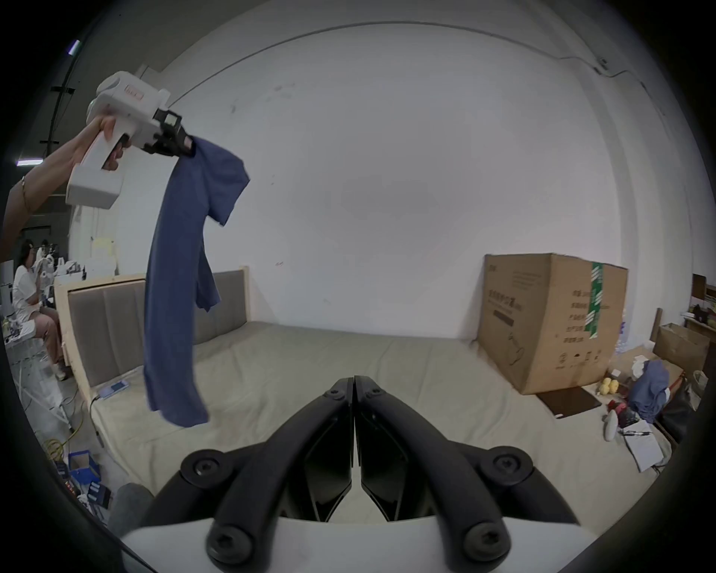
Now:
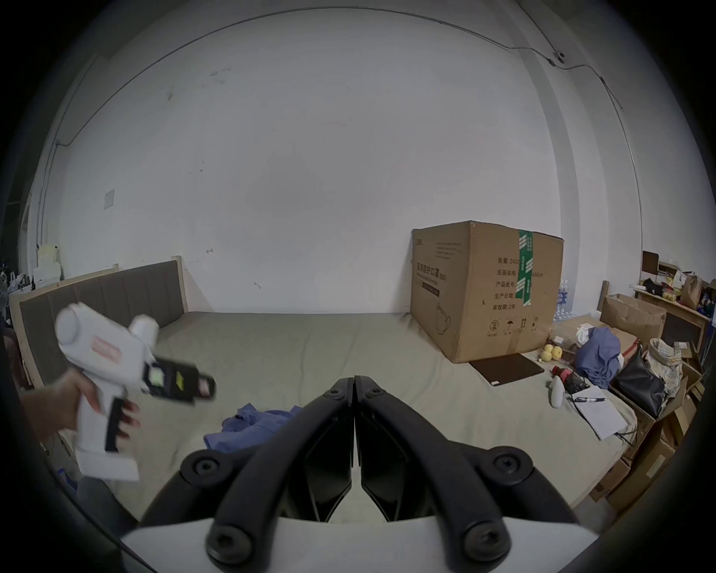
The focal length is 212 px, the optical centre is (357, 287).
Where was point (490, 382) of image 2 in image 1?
[555, 414]
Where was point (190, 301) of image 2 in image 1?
[254, 310]
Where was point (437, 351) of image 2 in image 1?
[506, 382]
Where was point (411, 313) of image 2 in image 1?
[479, 339]
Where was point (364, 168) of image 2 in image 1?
[437, 190]
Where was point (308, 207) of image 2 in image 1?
[382, 228]
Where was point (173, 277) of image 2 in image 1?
[239, 286]
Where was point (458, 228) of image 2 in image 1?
[538, 259]
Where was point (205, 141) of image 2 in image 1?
[274, 155]
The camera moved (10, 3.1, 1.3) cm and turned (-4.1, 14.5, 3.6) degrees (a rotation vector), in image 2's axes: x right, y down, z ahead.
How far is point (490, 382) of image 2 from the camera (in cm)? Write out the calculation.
Match in image 1: (555, 414)
Lens distortion: too large to triangulate
Depth by eye: about 54.1 cm
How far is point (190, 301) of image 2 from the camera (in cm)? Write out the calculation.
Match in image 1: (254, 310)
Lens distortion: too large to triangulate
Depth by eye: about 114.3 cm
